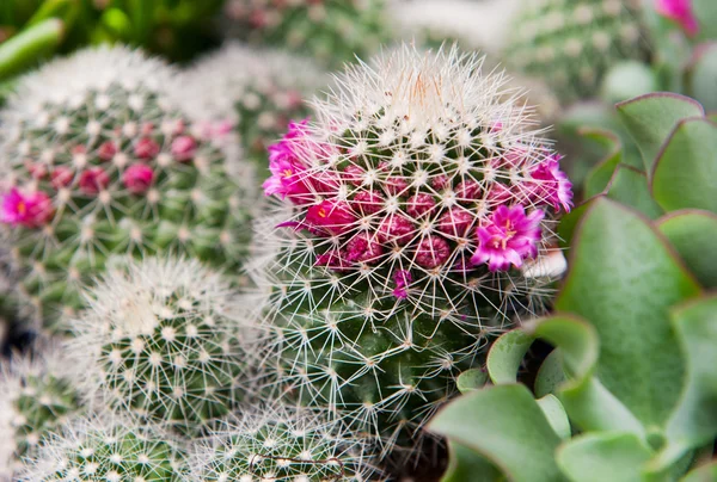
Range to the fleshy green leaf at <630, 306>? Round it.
about 18 centimeters

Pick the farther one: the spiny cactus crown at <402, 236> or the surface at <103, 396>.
the surface at <103, 396>

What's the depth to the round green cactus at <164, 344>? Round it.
about 24 centimeters

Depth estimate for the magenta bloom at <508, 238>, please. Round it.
about 21 centimeters

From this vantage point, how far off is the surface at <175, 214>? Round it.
about 28 centimeters

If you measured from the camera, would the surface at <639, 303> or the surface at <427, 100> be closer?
the surface at <639, 303>

